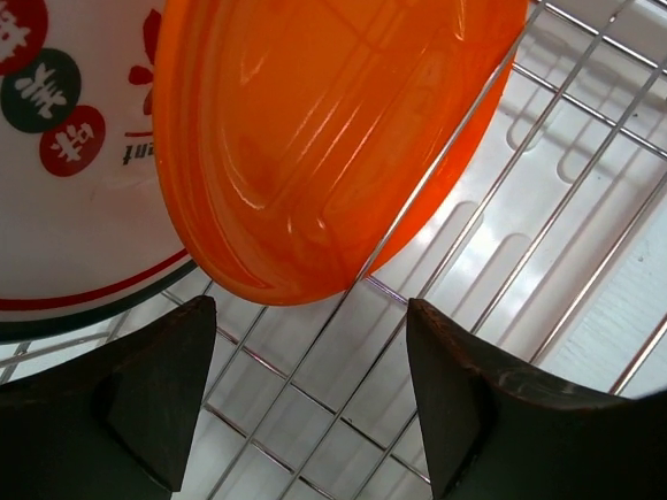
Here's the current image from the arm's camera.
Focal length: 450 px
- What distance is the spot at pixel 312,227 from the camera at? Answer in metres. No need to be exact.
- Somewhere near 0.16 m.
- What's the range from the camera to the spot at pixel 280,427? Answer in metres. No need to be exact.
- About 0.23 m from the camera.
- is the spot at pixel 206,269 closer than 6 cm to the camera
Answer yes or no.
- no
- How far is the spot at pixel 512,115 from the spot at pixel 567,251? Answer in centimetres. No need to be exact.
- 7 cm or so.
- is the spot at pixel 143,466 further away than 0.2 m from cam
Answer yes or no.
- no
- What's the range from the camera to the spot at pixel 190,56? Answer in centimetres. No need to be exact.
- I'd estimate 9 cm.
